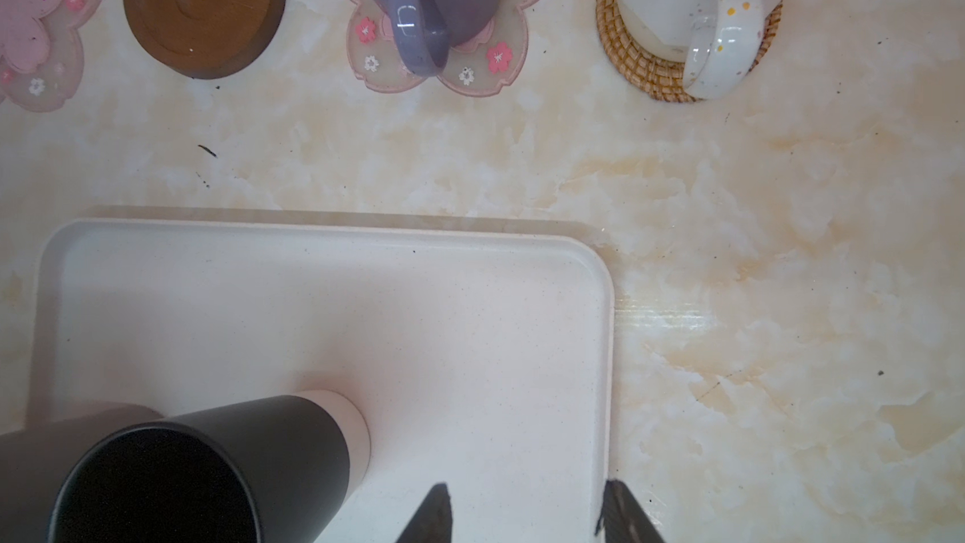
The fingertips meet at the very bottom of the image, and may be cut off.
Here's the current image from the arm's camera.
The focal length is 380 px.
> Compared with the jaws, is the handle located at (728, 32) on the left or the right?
right
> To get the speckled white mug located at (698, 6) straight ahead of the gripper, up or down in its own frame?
up
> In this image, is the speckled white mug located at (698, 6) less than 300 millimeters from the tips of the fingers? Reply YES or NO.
YES
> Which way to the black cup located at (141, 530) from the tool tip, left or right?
left
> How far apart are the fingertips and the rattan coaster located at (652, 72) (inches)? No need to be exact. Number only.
9
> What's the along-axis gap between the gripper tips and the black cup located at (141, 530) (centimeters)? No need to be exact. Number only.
4
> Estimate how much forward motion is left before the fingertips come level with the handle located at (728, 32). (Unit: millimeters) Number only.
109
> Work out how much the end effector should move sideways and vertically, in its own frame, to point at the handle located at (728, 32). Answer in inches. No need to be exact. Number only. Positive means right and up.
(3, 4)
